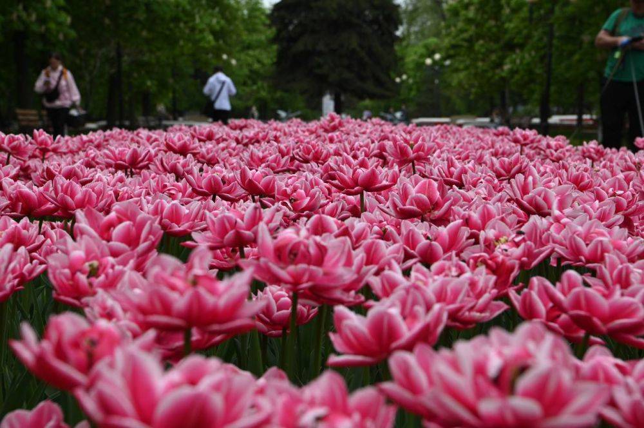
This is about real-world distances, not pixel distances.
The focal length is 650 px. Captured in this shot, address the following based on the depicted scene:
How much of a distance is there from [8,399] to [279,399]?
44.6 inches

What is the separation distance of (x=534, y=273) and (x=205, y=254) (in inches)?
83.9

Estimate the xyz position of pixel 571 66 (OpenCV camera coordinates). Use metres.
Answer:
(9.18, -5.44, 23.80)

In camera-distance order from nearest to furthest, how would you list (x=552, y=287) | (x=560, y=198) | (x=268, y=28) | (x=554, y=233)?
1. (x=552, y=287)
2. (x=554, y=233)
3. (x=560, y=198)
4. (x=268, y=28)

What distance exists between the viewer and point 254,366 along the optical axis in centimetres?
204

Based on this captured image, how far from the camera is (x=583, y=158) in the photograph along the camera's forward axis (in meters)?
6.17

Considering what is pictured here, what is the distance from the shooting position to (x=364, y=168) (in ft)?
11.0

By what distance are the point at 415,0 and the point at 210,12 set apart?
157ft

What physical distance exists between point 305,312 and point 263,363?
0.27m

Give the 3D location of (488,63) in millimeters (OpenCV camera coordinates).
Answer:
(8831, -7977, 34312)

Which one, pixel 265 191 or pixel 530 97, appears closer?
pixel 265 191

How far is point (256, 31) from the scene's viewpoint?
6266 centimetres

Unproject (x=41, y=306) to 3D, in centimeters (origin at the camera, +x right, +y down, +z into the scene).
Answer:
(-121, 40, 278)

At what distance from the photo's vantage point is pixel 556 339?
3.51 feet

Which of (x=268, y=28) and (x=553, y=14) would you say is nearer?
(x=553, y=14)

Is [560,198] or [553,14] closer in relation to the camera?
[560,198]

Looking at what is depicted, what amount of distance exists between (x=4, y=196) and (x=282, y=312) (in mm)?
1762

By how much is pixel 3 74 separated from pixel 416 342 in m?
29.5

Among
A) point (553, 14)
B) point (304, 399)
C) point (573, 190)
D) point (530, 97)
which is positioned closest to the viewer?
point (304, 399)

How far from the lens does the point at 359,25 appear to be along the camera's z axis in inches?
1565

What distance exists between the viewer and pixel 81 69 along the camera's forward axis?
29203 mm

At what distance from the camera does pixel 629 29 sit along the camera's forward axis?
904cm

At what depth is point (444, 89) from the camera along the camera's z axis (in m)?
68.5
